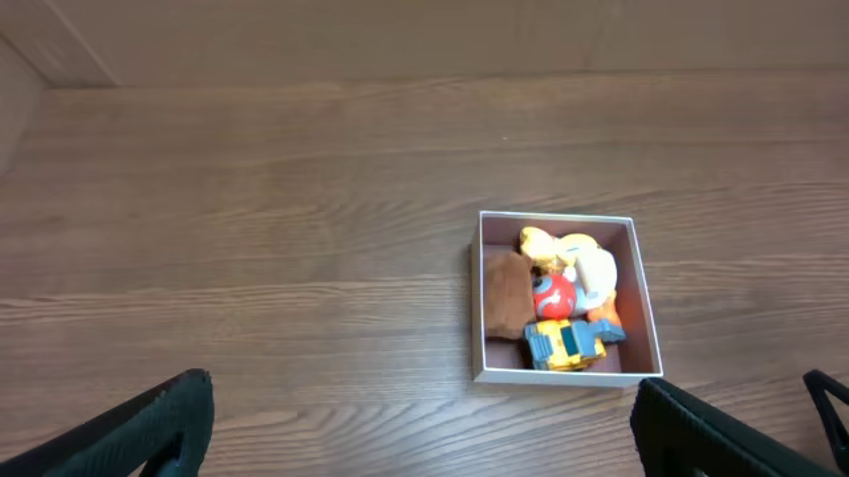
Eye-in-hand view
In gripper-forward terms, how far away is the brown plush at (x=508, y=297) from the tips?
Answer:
about 34.0 cm
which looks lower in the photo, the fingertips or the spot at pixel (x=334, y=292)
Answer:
the fingertips
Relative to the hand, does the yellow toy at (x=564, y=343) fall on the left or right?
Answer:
right
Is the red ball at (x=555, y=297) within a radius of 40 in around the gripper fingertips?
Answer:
yes
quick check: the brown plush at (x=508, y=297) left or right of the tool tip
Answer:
right
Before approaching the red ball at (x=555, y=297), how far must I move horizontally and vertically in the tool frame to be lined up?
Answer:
right: 14.9 cm, then down: 20.9 cm
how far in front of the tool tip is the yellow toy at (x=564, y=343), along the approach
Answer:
about 30.3 cm
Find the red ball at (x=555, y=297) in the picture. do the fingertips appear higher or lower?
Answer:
lower
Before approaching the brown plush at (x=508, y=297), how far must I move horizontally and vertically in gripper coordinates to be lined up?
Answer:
right: 9.2 cm, then down: 20.2 cm
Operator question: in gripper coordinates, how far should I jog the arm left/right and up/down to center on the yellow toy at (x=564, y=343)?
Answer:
right: 15.0 cm, then down: 23.8 cm
